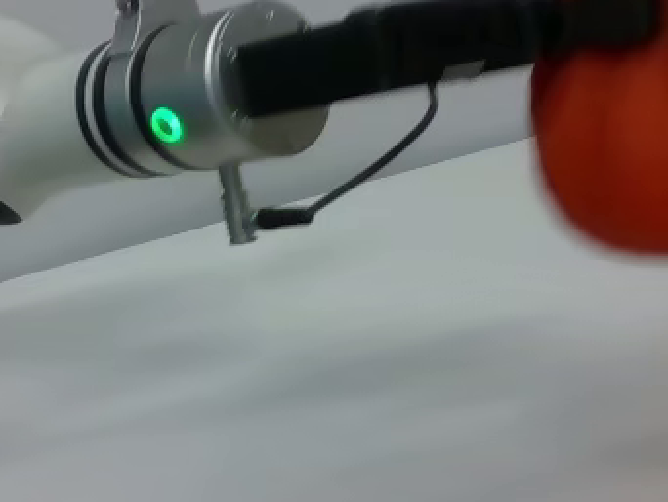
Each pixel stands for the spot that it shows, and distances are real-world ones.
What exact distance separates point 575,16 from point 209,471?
10.40 inches

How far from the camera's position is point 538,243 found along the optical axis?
0.701 meters

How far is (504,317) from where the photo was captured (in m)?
0.613

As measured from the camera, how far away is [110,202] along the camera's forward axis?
86.4cm

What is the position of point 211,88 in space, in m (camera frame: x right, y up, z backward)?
(-0.042, 0.056, -0.402)

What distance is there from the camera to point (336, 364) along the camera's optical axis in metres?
0.599

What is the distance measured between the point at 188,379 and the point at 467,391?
155 millimetres

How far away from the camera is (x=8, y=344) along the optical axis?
719mm

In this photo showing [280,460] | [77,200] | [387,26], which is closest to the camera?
[387,26]

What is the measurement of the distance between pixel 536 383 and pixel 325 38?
0.227 metres

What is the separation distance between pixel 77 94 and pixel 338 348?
0.725 feet

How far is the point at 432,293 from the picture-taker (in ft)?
2.174

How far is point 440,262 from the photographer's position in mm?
706

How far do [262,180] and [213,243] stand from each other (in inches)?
3.37

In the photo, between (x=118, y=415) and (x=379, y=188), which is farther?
(x=379, y=188)

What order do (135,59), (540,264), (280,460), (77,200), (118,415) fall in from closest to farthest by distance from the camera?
(135,59) < (280,460) < (118,415) < (540,264) < (77,200)

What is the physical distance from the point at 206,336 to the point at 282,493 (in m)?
0.189

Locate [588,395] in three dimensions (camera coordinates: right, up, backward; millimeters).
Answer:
(110, -62, -519)

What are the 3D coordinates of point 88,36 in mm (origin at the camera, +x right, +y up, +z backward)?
(-174, 153, -832)

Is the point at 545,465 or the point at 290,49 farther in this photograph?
the point at 545,465

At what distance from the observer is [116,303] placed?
2.456ft

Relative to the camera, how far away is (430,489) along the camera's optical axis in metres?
0.473

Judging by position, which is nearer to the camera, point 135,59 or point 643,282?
point 135,59
